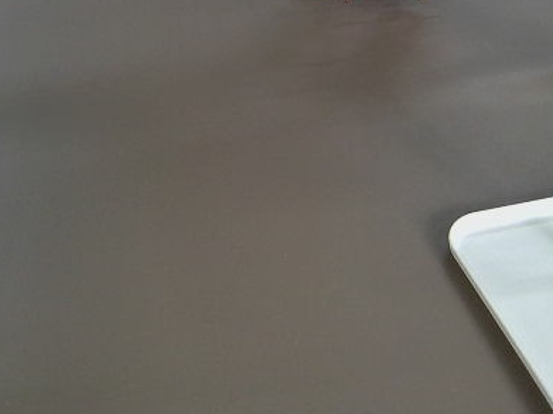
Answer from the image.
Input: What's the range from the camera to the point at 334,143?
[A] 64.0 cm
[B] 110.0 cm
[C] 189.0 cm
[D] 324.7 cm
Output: A
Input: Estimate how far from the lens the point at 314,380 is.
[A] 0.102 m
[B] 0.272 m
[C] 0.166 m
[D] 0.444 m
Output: D
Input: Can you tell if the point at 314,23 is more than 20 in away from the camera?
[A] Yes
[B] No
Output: A
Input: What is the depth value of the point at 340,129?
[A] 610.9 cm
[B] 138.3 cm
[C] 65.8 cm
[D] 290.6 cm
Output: C
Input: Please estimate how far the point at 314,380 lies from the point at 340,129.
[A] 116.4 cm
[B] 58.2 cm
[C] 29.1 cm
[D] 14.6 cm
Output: C
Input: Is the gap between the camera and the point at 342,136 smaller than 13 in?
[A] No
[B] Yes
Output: A
